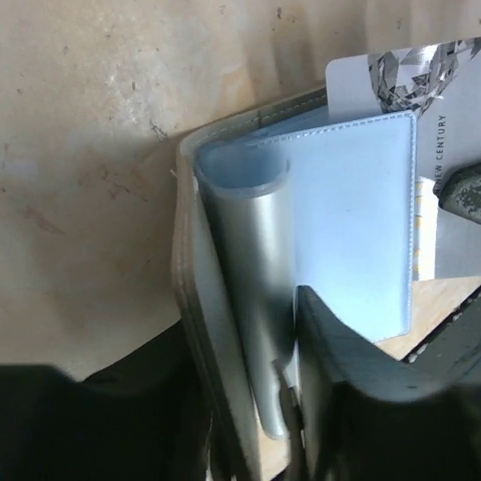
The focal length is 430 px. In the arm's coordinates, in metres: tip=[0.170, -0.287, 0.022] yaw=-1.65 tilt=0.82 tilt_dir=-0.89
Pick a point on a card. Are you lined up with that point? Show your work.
Card: at (454, 80)
Going straight down, the gripper lands at: (240, 285)
Offset right in the picture ~ 0.038 m
Offset up in the picture ~ 0.070 m
Picture right, in the arm's axes = (cos(yaw), sin(yaw)) = (cos(-1.65), sin(-1.65)) = (-0.079, -0.997)
Picture up, in the arm's axes = (-sin(yaw), cos(yaw)) = (0.997, -0.079)
Move = offset right * picture right + offset up * picture up = 0.038 * (-0.079, -0.997) + 0.070 * (0.997, -0.079) = (0.067, -0.043) m
Target = tip + move = (0.170, -0.287) + (0.067, -0.043) = (0.237, -0.330) m
Distance to move = sqrt(0.067**2 + (-0.043)**2) = 0.080 m
Lined up (within 0.02 m)? 0.080 >= 0.02, so no
